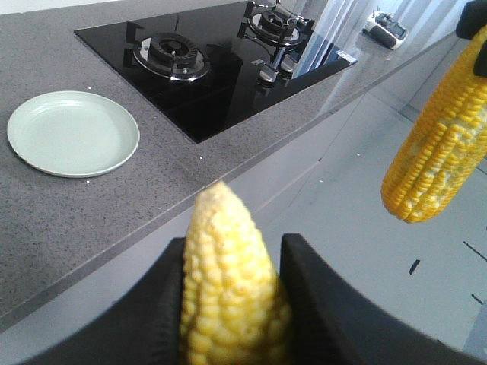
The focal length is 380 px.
For the burner at <170, 55>, the width is 161 millimeters.
